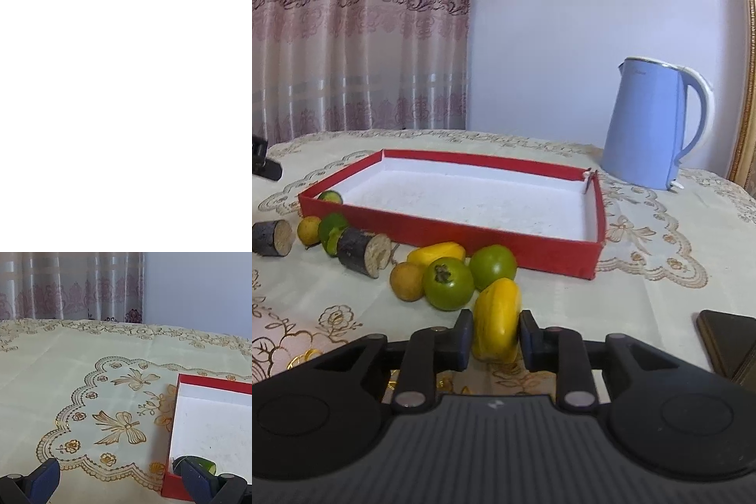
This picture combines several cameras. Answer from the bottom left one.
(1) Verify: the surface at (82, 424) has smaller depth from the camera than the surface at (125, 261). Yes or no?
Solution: Yes.
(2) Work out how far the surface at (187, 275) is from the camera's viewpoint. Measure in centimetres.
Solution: 118.6
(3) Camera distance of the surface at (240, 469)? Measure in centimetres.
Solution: 24.0
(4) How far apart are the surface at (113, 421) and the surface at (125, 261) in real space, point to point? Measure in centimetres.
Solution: 113.5
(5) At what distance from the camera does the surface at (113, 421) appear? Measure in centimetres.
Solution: 31.1
